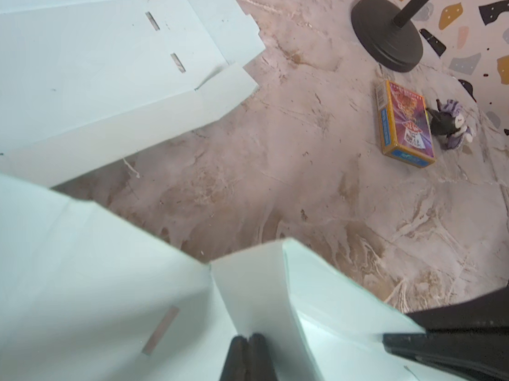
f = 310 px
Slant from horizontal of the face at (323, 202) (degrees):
0
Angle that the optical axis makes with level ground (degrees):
57
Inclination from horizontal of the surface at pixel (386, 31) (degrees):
7
